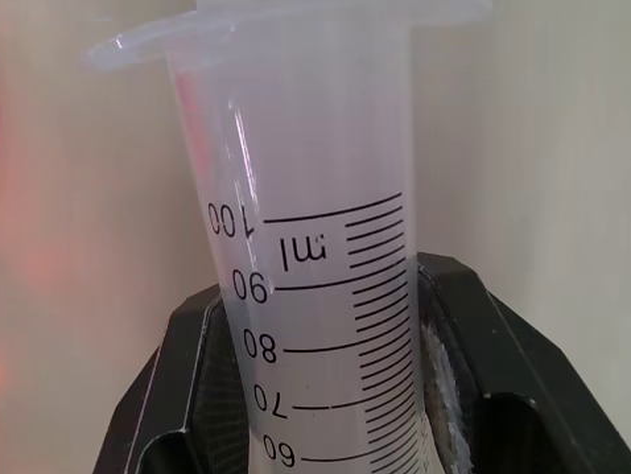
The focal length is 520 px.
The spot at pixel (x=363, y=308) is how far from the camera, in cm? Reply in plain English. The scene depth at the spot at pixel (x=363, y=308) is 7.7 cm.
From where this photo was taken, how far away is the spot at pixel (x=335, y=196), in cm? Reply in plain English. In this image, the depth of the spot at pixel (x=335, y=196) is roughly 7.3 cm.
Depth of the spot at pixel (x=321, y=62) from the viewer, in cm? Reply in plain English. The spot at pixel (x=321, y=62) sits 7.0 cm from the camera.
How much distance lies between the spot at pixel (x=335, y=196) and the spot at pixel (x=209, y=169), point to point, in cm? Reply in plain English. Taking depth into account, the spot at pixel (x=335, y=196) and the spot at pixel (x=209, y=169) are 1.9 cm apart.
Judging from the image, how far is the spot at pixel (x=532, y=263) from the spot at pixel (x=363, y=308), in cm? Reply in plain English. Going straight from the spot at pixel (x=532, y=263) to the spot at pixel (x=363, y=308) covers 4.6 cm.
